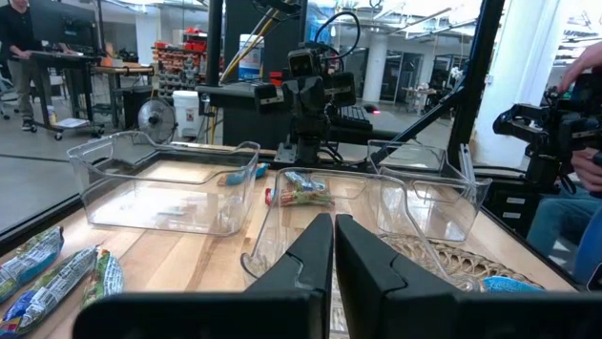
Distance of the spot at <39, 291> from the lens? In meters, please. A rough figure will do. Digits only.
0.29

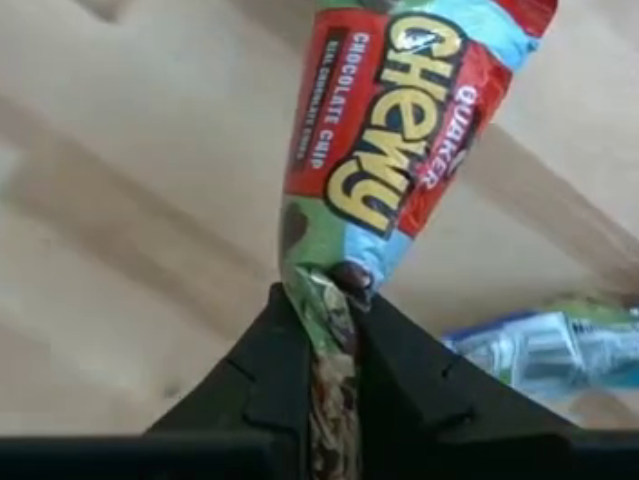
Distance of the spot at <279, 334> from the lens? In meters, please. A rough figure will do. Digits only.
0.08

